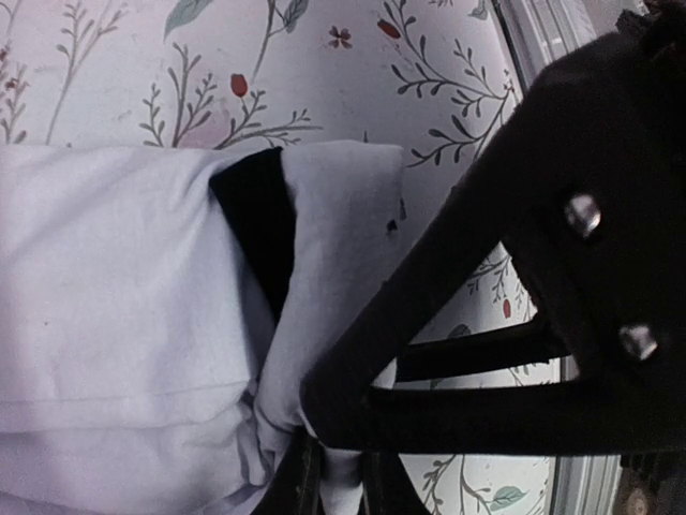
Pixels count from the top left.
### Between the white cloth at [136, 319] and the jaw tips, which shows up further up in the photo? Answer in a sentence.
The white cloth at [136, 319] is further up in the photo.

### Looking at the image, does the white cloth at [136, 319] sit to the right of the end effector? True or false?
false

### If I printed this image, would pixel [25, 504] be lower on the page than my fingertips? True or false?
True.

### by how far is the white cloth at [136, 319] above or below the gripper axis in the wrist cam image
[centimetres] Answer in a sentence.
According to the wrist camera, the white cloth at [136, 319] sits relative to the claw's center line at 4 centimeters up.

